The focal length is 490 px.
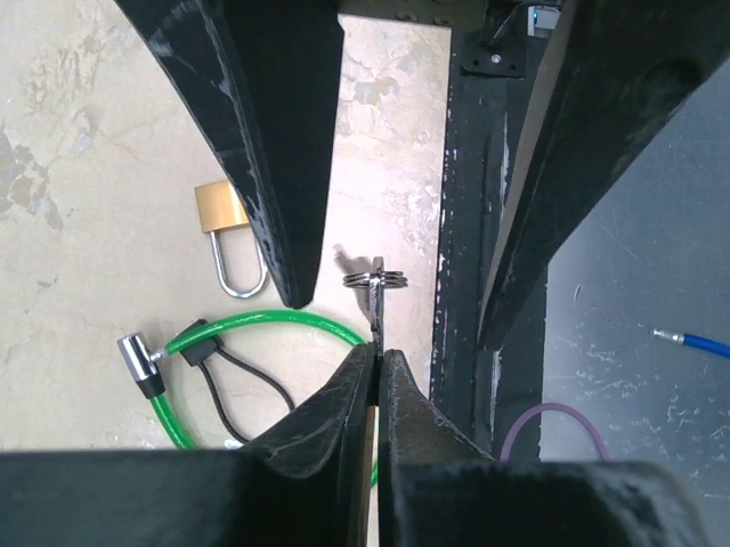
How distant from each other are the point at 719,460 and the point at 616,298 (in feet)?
0.631

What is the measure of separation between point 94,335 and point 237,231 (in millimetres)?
162

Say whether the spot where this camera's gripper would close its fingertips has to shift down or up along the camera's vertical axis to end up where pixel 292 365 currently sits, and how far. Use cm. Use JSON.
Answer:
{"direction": "down", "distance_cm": 6.2}

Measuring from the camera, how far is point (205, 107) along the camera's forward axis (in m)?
0.092

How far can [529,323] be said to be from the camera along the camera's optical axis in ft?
1.555

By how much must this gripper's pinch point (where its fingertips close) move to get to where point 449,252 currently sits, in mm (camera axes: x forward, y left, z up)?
(340, -82, 47)

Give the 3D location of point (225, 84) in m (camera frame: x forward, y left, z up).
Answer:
(0.087, 0.024, 0.033)

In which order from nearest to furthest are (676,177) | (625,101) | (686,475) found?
(625,101), (686,475), (676,177)

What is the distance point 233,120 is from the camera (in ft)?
0.304

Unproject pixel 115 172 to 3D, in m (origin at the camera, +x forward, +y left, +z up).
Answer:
(0.497, 0.241, 0.098)

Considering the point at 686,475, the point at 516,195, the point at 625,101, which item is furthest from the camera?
the point at 686,475

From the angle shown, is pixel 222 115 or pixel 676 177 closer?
pixel 222 115

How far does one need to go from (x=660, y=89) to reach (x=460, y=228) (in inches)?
16.91

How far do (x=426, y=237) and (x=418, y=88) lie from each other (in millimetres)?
161

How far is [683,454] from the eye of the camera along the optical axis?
18.06 inches

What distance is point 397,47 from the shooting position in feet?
1.710

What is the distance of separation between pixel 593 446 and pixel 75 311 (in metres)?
0.510

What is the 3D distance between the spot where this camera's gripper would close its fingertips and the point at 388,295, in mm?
336

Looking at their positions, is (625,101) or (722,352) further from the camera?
(722,352)

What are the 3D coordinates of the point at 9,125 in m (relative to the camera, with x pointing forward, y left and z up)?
(0.502, 0.343, 0.143)

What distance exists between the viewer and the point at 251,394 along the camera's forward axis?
0.468m

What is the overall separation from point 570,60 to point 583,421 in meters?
0.468

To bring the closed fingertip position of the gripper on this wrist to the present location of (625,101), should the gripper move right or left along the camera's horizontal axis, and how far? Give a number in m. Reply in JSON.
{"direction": "right", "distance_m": 0.033}

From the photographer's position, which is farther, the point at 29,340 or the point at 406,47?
the point at 406,47

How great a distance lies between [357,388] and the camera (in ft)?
0.348

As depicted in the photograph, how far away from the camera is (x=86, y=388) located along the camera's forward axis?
1.534 feet

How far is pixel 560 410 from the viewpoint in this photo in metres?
0.463
